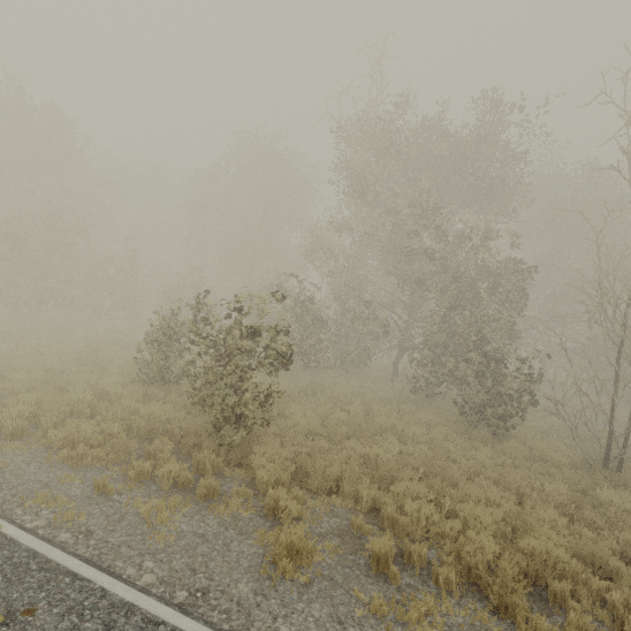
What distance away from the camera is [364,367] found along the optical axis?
21.6m

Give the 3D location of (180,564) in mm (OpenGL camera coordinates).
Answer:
(-1847, -3370, -5048)

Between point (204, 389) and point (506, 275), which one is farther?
point (506, 275)

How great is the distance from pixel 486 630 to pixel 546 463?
7.77m

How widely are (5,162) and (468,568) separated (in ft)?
89.2

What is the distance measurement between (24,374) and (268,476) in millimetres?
8581

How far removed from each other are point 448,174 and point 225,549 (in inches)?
648

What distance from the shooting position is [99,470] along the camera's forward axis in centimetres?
693

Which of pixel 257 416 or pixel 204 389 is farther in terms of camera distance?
pixel 257 416

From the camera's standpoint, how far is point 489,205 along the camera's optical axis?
1731 cm

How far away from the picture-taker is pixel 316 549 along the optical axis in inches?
225

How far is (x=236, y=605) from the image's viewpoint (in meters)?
4.58

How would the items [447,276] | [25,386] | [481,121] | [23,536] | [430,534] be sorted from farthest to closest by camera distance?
[481,121]
[447,276]
[25,386]
[430,534]
[23,536]

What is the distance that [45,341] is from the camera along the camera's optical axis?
16.1 metres

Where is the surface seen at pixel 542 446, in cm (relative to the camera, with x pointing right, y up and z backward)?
(711, -408, -1212)

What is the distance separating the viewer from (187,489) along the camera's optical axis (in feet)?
22.4

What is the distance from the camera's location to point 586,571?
6.52 m

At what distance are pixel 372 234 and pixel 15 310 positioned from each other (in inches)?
793

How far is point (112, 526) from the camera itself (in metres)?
5.51

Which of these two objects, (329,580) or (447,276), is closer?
(329,580)

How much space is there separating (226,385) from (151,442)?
88.2 inches

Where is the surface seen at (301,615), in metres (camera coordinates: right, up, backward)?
(-0.19, -3.64, -4.63)

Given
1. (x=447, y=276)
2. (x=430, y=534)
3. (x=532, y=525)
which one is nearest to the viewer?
(x=430, y=534)
